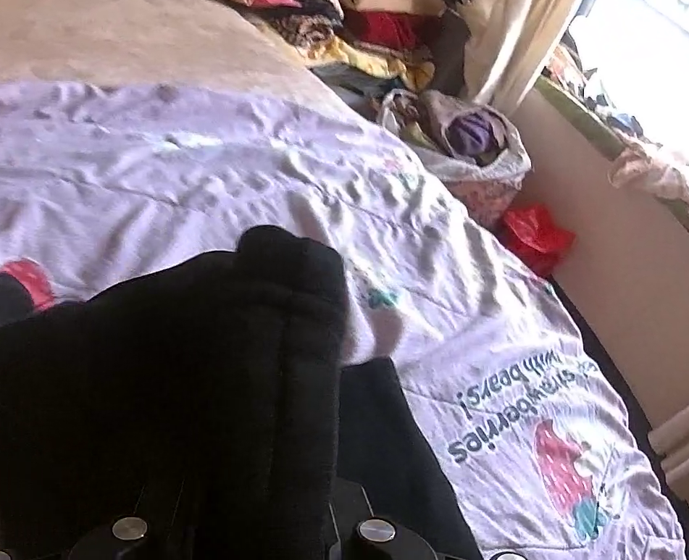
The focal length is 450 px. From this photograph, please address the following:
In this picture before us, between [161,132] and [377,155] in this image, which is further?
[377,155]

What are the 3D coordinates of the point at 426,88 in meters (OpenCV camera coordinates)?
(0.351, -0.757, 1.648)

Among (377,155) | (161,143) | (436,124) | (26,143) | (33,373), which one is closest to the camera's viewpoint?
(33,373)

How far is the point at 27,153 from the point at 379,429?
0.393 m

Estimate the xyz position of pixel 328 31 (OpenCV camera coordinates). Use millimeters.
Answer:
(-13, -847, 1359)

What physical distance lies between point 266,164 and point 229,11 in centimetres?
101.5

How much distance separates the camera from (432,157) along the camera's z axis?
1.387 m

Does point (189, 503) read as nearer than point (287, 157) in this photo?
Yes

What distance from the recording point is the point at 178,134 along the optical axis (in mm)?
457

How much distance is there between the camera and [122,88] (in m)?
0.451

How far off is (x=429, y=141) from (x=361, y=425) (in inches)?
51.63

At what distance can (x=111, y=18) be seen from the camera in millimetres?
810

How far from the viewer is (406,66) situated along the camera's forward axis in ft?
5.315

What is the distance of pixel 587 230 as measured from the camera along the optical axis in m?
1.507

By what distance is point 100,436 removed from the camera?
13.1 cm

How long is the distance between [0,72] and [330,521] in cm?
73.3

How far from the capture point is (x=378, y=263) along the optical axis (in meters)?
0.435
